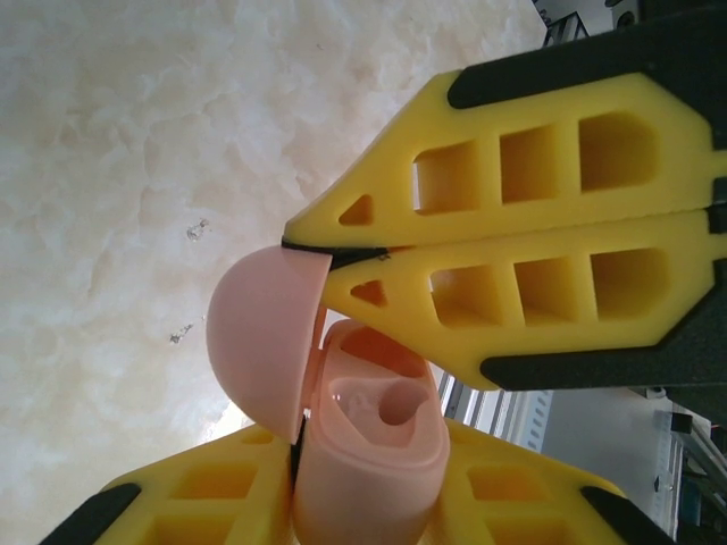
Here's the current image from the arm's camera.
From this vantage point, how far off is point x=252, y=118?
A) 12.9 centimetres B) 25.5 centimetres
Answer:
B
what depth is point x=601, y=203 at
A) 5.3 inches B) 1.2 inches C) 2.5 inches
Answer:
C
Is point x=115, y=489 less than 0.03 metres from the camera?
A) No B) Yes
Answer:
A
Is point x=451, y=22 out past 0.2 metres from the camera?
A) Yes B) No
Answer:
A
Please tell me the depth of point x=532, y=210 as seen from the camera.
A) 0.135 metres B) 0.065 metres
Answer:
B
